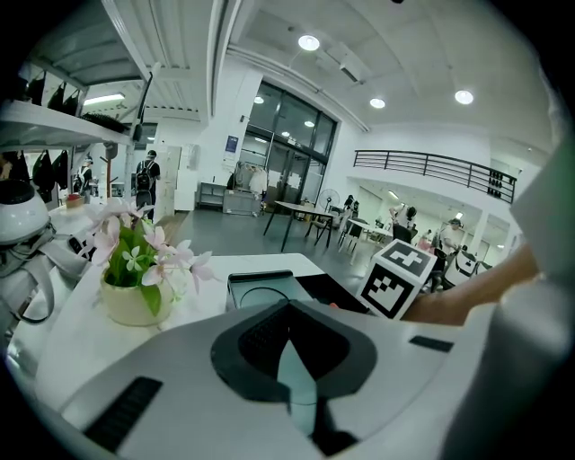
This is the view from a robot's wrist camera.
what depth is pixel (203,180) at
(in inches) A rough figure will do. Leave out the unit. 130
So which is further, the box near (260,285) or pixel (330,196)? pixel (330,196)
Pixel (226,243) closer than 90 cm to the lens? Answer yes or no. No.
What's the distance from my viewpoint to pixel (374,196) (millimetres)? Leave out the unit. 5982
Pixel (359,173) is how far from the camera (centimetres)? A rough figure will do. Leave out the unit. 506
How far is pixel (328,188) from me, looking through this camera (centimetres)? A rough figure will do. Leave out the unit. 522
